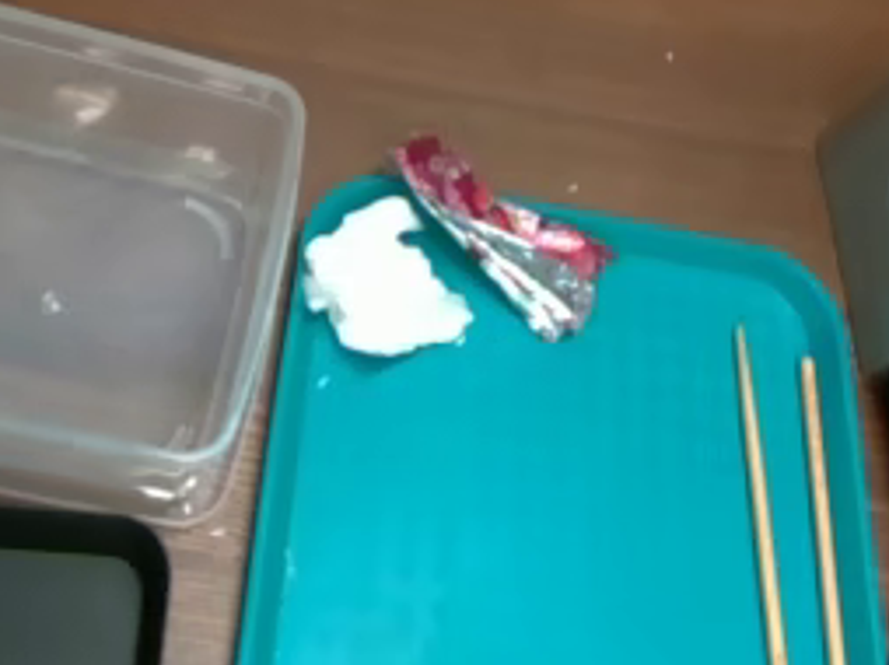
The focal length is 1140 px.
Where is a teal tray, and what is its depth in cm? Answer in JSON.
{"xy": [505, 624], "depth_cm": 52.3}
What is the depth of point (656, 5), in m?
0.737
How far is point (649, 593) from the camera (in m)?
0.544
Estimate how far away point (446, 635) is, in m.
0.515
